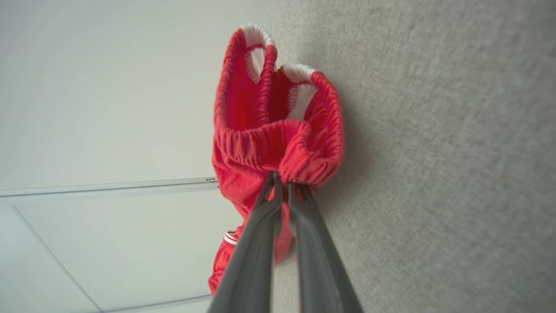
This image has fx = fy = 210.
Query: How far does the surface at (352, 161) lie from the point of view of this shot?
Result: about 11.1cm
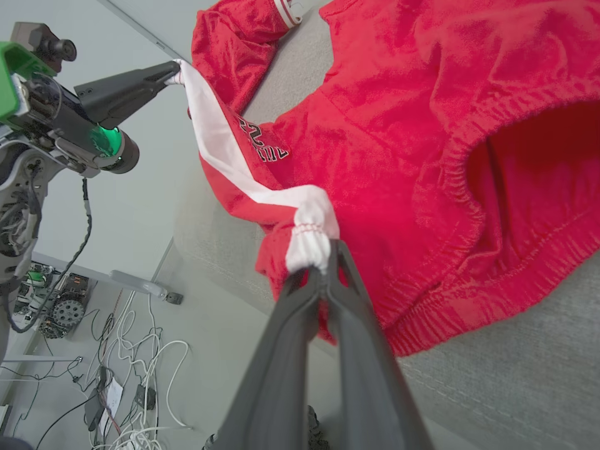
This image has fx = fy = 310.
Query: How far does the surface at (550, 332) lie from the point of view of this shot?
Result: about 12.2cm
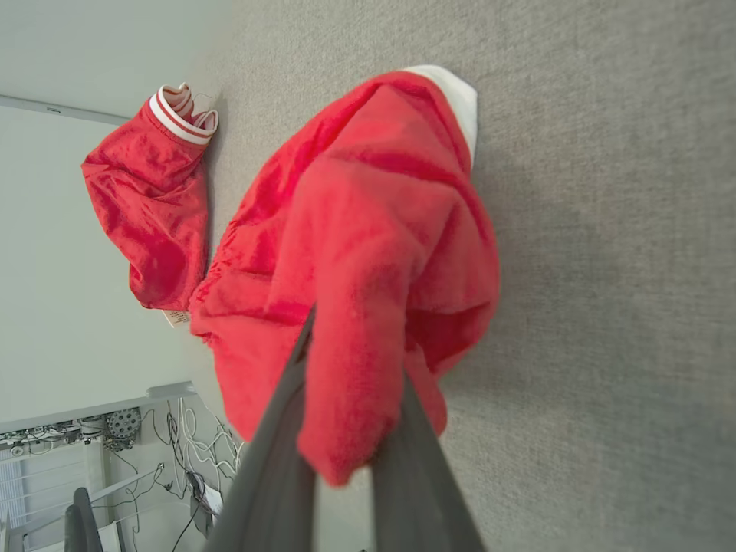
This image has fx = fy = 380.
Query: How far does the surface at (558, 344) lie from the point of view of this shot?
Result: about 11.8cm
